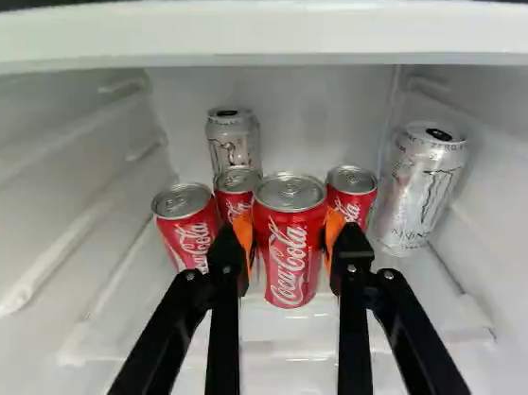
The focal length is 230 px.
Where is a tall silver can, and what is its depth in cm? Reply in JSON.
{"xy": [424, 165], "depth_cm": 20.8}
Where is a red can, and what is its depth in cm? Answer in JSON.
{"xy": [290, 203], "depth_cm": 15.0}
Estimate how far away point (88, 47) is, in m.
0.079
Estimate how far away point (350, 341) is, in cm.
9.0
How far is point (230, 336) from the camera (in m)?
0.092
